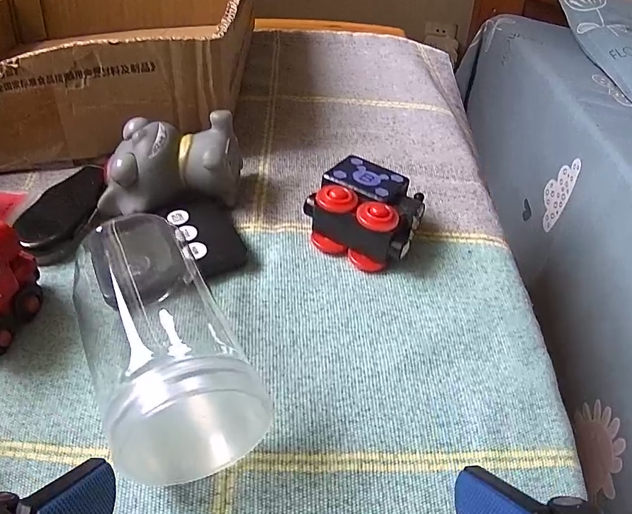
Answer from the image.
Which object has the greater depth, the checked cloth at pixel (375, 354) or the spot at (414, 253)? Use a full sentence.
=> Of the checked cloth at pixel (375, 354) and the spot at (414, 253), the one with the larger depth is the spot at (414, 253).
